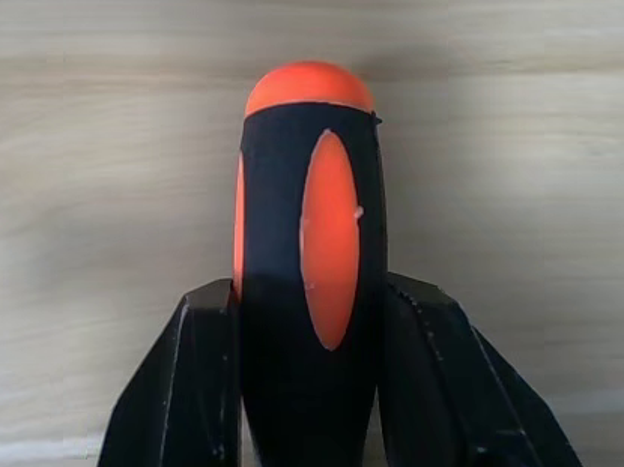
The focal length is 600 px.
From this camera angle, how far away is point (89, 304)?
0.111 meters

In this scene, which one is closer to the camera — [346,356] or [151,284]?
[346,356]

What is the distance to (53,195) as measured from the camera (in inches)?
4.55

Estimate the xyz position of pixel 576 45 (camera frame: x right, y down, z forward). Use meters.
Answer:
(0.060, -0.043, 0.142)

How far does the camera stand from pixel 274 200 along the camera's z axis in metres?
0.091

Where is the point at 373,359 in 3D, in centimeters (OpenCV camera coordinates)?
(0.9, 1.9, 9.1)

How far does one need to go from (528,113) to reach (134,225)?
0.089 meters

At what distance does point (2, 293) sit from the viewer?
0.110m

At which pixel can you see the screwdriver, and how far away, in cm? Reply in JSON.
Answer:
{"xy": [310, 227], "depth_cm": 8.9}

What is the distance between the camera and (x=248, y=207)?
94mm

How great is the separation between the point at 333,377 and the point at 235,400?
0.022m

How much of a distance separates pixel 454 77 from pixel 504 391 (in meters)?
0.083

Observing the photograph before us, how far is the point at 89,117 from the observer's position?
0.396 ft

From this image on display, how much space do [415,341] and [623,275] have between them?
0.070 meters

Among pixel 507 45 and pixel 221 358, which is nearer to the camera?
pixel 221 358

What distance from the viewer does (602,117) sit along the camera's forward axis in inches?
5.40

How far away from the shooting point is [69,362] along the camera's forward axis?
108 millimetres
